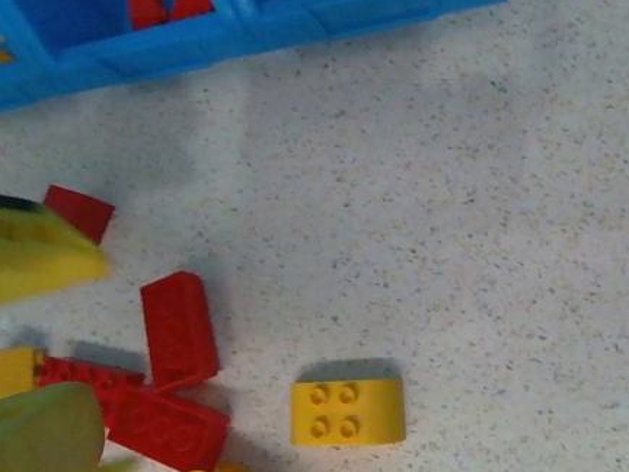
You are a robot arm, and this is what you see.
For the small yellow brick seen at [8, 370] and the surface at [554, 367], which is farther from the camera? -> small yellow brick seen at [8, 370]
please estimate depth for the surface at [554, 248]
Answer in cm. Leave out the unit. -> 29.0
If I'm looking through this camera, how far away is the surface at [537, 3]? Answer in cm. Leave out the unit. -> 32.3
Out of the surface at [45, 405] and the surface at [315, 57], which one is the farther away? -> surface at [315, 57]
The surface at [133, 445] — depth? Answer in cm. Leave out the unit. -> 34.1
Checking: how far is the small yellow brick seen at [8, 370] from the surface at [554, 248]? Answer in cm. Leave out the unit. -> 34.9
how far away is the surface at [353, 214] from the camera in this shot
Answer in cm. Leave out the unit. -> 34.1
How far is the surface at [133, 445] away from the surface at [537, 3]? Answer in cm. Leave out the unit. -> 35.0
